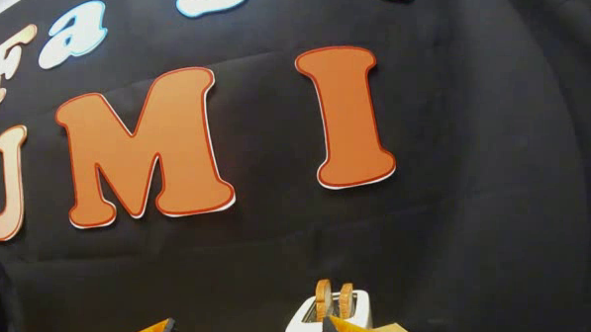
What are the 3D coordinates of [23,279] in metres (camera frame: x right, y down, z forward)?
(-0.664, 0.317, 0.524)

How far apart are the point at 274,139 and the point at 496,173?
454mm

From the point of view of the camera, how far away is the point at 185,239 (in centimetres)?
55.6

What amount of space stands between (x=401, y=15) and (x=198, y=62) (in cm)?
45.9

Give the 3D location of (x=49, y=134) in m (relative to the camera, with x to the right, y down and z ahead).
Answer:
(-0.539, -0.089, 0.552)

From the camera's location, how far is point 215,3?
1.981 feet

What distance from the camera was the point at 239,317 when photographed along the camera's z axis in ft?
1.86

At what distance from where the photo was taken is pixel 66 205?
542 millimetres

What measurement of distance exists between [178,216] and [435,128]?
537mm

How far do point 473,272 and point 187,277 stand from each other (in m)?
0.59

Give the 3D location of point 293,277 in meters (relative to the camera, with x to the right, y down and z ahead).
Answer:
(0.001, 0.239, 0.573)

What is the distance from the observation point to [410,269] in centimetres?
59.5

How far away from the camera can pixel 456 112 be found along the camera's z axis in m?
0.60

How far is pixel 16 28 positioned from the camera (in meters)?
0.59

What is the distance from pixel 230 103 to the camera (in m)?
0.57

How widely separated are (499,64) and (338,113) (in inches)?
15.90

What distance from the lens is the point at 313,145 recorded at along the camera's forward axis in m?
0.58

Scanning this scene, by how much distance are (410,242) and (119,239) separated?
582 millimetres
